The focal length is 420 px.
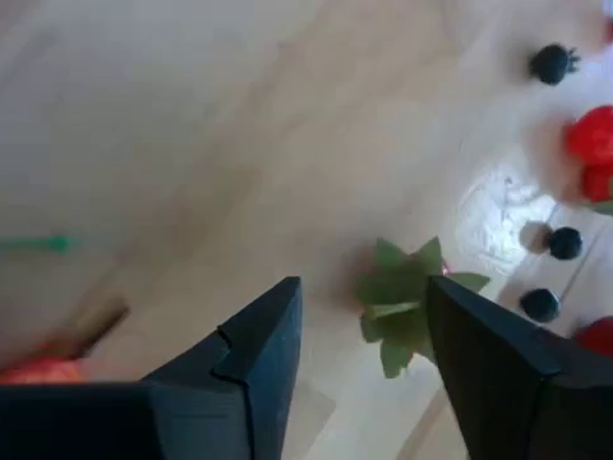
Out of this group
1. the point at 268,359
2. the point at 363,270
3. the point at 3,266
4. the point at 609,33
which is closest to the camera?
the point at 268,359

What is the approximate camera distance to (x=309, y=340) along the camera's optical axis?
0.436ft

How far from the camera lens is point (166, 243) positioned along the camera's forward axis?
0.107 meters

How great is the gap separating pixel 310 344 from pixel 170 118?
0.078m

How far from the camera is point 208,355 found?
0.067 metres

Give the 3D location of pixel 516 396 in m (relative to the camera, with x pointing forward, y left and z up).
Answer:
(0.066, -0.034, -0.027)

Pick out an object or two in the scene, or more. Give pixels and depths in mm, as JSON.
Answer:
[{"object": "strawberry", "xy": [402, 303], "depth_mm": 120}]

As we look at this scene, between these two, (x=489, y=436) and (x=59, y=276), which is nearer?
(x=489, y=436)

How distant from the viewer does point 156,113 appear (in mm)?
100

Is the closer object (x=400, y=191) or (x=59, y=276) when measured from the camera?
(x=59, y=276)

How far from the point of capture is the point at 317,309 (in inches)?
5.19

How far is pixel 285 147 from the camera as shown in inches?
4.59

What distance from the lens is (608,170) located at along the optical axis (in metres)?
0.173

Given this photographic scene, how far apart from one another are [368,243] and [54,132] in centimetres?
9.0

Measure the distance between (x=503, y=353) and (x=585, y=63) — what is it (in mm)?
166

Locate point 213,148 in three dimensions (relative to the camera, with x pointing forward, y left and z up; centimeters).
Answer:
(10.8, 2.3, 2.1)

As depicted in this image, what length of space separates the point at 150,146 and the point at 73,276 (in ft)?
0.114

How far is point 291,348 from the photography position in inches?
3.45
